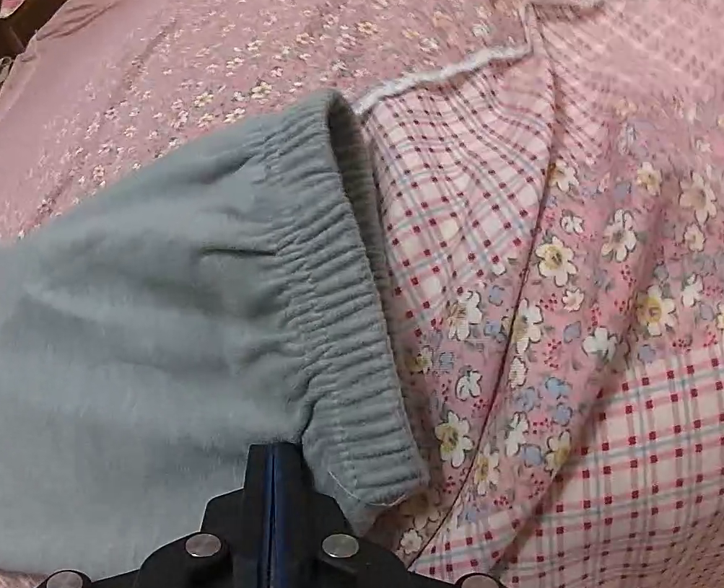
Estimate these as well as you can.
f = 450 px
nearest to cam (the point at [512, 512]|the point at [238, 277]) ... the point at [512, 512]
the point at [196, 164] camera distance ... 145 mm
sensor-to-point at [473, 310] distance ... 114 mm
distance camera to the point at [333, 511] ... 86 mm
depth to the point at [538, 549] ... 93 mm
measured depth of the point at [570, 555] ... 90 mm
